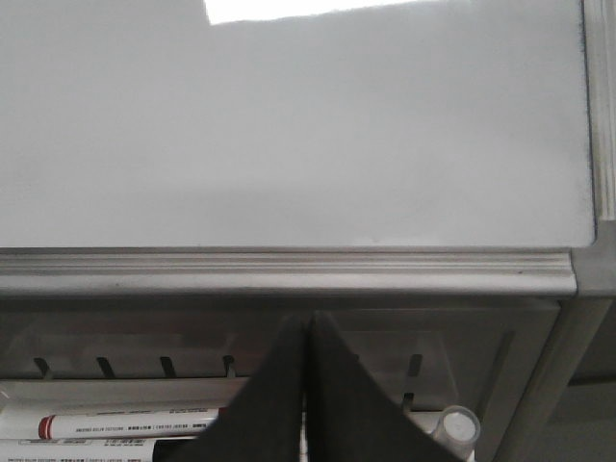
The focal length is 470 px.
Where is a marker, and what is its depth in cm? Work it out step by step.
Position in the image: (180, 421)
Edge pixels: (130, 410), (131, 436)
Apparent size = sqrt((131 - 130)^2 + (436 - 410)^2) = 26 px
True size: about 1.7 cm
Depth = focal length * true size / apparent size = 470 * 1.7 / 26 = 30.7 cm
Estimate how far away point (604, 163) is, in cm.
20.2
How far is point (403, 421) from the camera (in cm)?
6.7
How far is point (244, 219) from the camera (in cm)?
20.3
